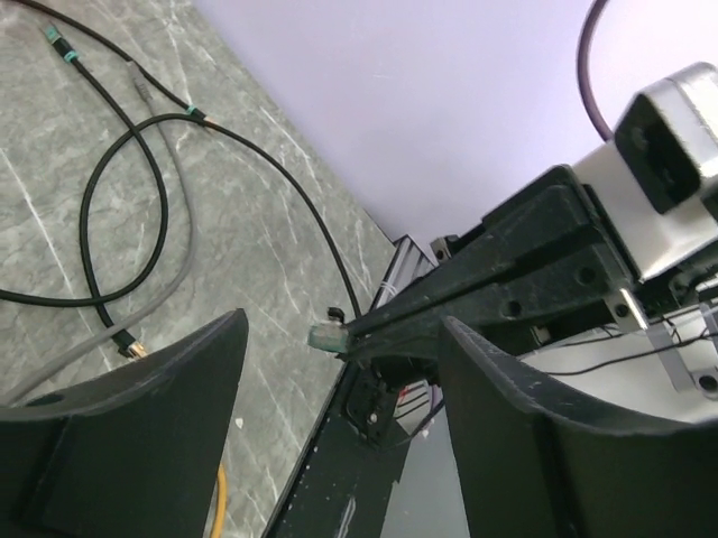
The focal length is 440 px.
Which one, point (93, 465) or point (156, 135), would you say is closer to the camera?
point (93, 465)

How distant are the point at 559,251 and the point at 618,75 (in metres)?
0.50

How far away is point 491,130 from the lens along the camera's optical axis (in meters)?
0.64

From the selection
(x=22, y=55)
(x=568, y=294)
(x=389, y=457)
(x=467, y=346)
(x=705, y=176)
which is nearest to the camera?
(x=467, y=346)

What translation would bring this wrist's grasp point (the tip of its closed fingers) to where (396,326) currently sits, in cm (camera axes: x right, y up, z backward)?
(2.4, -0.7, -4.9)

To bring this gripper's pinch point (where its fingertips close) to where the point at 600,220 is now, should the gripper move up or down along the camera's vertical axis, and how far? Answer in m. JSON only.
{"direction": "up", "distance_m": 0.040}

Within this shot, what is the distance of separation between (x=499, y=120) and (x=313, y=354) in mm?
426

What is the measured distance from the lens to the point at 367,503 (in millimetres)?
461

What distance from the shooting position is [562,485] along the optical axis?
5.8cm

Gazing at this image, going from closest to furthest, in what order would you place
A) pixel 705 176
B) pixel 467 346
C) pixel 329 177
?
1. pixel 467 346
2. pixel 705 176
3. pixel 329 177

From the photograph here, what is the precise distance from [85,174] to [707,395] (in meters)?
0.91

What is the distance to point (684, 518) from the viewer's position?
4.1 cm

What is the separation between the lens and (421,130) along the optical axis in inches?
26.61

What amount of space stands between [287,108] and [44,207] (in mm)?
437

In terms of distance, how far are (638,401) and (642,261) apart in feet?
3.10

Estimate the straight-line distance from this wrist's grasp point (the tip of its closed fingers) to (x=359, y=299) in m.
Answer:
0.47

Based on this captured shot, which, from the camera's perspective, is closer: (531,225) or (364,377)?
(531,225)

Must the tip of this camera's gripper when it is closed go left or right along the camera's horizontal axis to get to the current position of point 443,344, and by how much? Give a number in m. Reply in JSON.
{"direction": "right", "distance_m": 0.032}

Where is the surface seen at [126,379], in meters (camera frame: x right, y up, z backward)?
(-0.047, -0.022, -0.088)

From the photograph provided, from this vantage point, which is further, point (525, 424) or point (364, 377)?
point (364, 377)

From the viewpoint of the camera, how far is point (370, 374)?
0.54 meters

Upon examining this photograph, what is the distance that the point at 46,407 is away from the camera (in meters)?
0.07

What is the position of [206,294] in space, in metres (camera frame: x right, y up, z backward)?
(-0.149, -0.022, -0.435)

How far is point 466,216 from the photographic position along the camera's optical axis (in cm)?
73.6

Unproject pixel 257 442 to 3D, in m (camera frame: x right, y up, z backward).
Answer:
(-0.093, -0.158, -0.405)

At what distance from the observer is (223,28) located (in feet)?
2.23

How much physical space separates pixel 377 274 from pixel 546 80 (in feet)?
1.17
